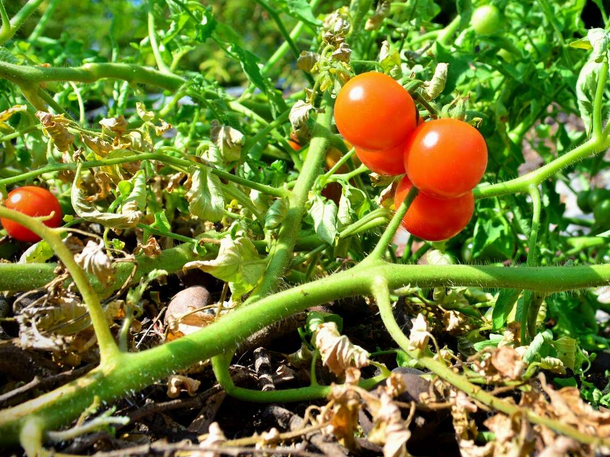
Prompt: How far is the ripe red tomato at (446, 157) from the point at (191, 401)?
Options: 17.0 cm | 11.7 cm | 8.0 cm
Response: 11.7 cm

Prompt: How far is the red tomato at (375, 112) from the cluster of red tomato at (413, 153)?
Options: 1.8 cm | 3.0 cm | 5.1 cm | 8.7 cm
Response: 1.8 cm

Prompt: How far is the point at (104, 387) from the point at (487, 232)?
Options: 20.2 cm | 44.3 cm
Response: 20.2 cm

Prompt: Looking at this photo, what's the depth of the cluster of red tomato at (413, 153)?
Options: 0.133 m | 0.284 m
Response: 0.284 m

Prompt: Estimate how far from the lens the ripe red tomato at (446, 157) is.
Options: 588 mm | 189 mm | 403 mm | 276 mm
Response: 276 mm

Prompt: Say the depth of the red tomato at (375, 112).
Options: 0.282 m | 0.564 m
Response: 0.282 m

